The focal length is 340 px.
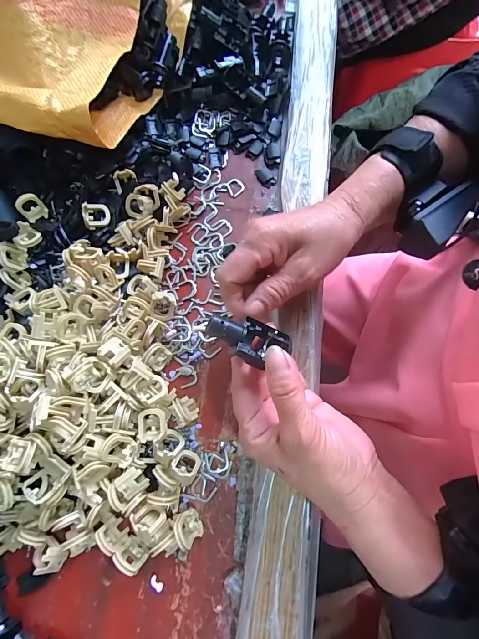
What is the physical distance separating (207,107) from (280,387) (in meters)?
0.330

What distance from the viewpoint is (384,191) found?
0.236 metres

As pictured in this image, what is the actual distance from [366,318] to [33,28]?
1.428ft

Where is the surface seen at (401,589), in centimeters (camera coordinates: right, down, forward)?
(8.9, 14.8, 18.5)

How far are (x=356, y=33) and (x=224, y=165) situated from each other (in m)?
0.426

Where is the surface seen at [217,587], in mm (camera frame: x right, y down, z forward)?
(-16, 203, 257)

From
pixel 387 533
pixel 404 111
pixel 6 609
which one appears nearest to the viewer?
pixel 387 533

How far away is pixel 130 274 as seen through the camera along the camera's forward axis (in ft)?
1.044

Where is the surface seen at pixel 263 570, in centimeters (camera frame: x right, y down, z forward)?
(1.8, 18.1, 24.4)

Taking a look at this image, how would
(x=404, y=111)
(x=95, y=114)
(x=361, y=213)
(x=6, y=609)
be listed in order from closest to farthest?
(x=361, y=213) < (x=6, y=609) < (x=95, y=114) < (x=404, y=111)

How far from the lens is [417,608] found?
17.7 cm

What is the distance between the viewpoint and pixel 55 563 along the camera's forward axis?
0.855 ft

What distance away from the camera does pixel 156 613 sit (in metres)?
0.255

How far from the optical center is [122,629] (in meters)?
0.255

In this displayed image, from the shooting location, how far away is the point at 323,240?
22.2 cm

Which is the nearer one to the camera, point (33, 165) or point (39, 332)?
point (39, 332)

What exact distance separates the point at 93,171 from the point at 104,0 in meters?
0.152

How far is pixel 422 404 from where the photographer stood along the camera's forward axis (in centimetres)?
25.1

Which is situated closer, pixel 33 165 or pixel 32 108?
pixel 32 108

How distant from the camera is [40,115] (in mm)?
291

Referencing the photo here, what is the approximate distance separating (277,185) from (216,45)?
0.556 feet
